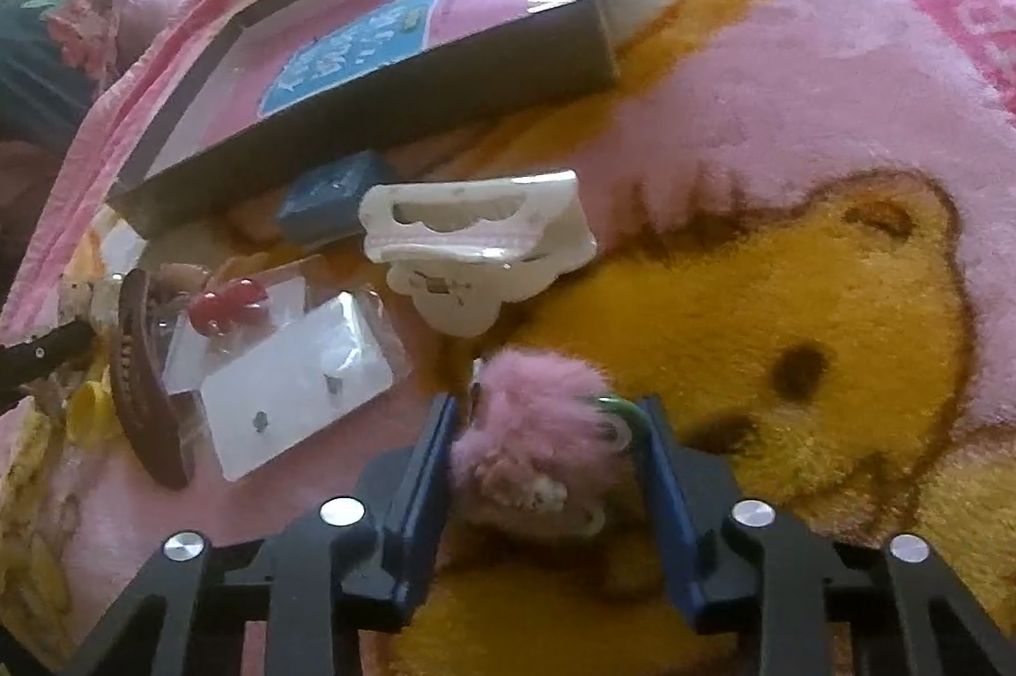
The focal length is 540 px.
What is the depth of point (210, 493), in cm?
14.7
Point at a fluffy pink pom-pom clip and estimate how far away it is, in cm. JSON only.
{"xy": [538, 459], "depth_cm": 10.3}
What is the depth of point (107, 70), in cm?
52.8
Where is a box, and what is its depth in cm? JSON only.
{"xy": [464, 18], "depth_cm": 27.0}
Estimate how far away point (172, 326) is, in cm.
18.2
